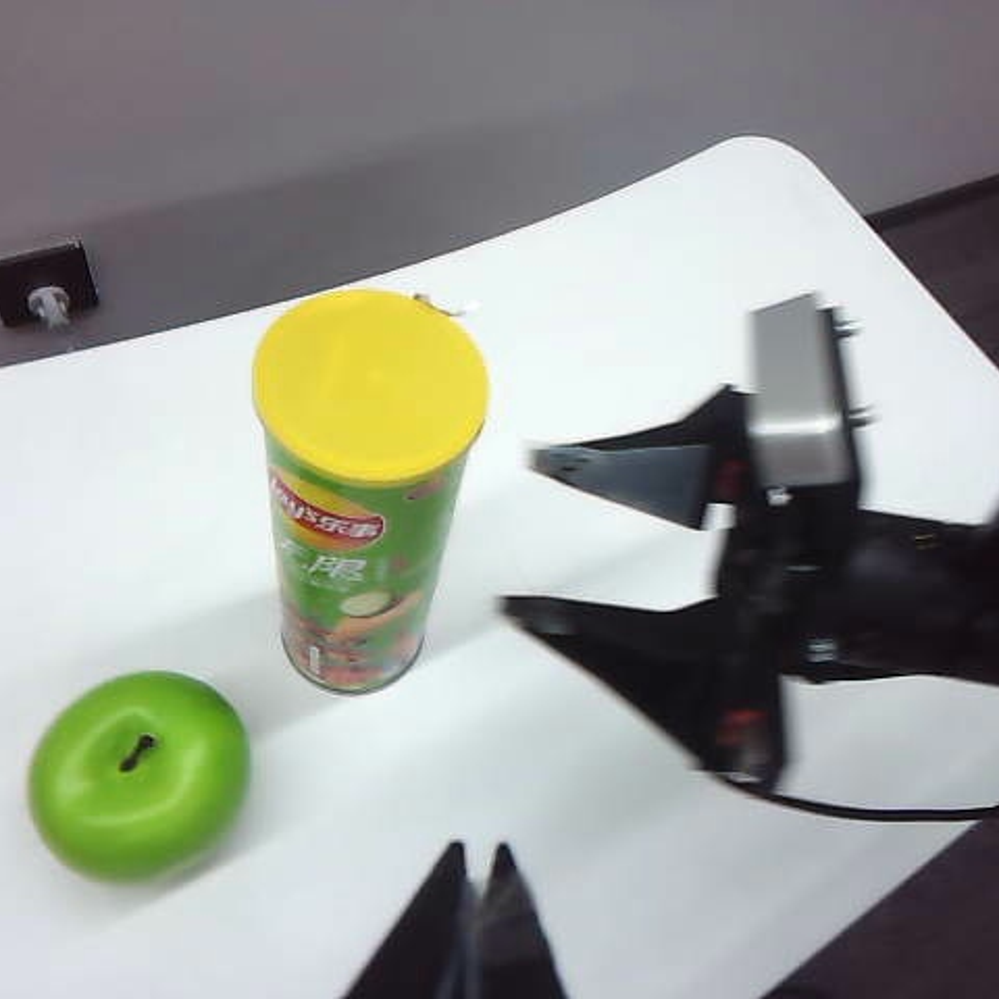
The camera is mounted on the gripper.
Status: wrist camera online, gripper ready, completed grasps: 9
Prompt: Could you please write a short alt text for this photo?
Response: A green apple and a Lay's canister stand on a white table beside a black robotic gripper.

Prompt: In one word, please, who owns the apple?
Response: Unknown

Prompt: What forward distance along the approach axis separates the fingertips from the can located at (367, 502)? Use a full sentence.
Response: Measured along the approach axis, the fingertips are short of the can located at (367, 502) by 7.5 in.

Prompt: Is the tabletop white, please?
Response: Yes, it's white.

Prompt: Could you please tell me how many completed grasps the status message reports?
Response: The status message reports 9 completed grasps.

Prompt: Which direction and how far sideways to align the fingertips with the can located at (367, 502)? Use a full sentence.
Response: Seen from the wrist camera, the can located at (367, 502) is offset from the fingertips by 2.1 in left.

